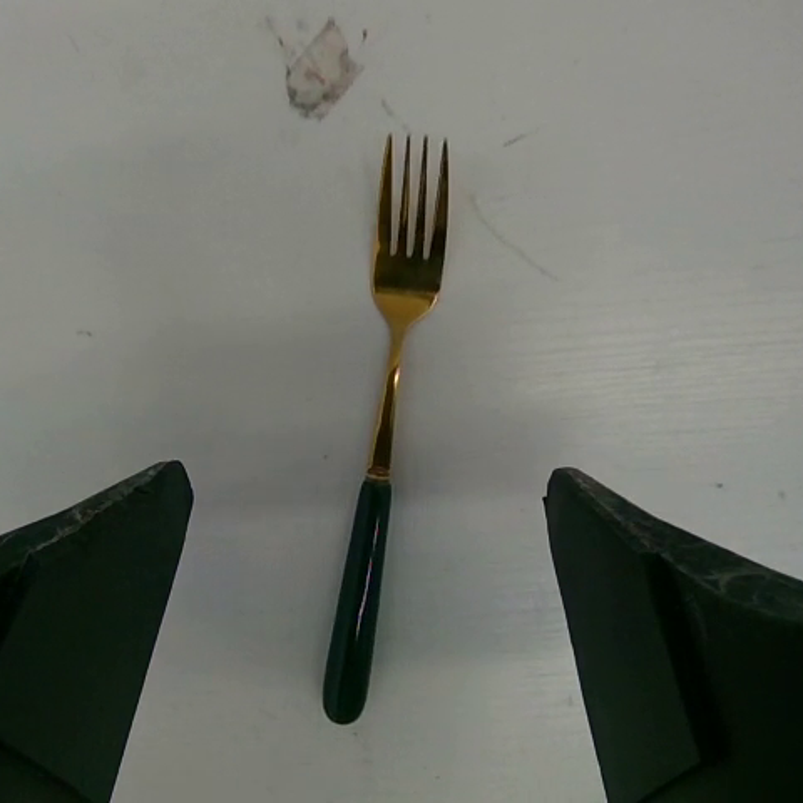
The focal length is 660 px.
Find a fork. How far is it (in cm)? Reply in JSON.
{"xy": [409, 268], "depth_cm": 21.6}
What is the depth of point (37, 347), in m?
0.238
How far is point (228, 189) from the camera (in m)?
0.225
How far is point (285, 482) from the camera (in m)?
0.226
